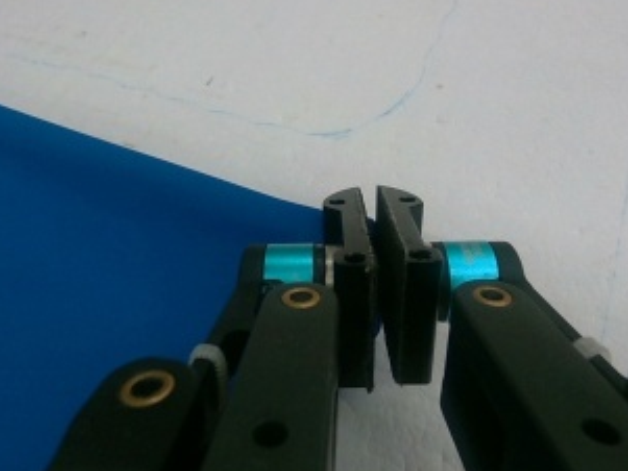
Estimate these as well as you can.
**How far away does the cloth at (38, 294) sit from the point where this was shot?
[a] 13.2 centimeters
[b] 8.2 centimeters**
[a]

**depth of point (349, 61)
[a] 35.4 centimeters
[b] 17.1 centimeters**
[b]

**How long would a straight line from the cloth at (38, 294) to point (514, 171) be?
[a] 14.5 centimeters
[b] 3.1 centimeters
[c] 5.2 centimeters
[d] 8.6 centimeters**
[a]

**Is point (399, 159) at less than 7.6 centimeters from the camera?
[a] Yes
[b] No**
[b]

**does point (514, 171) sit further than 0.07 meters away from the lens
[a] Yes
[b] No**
[a]

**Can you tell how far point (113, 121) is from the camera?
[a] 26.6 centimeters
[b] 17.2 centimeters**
[b]

